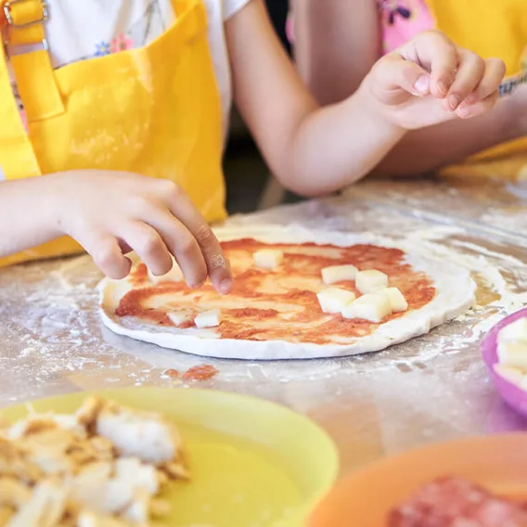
(1) Actual length of the raw pizza base, please. (in centimeters)
Solution: 24.3
(2) Actual length of the white mozzarella cube at pixel (x=368, y=308), please. (in centimeters)
Solution: 3.1
(3) Actual length of the pizza dough, please. (in centimeters)
Solution: 25.9
(4) How long would a straight line from the pizza dough at pixel (x=289, y=299) to the white mozzarella cube at pixel (x=368, y=308) be in centimeters?
Solution: 7.4
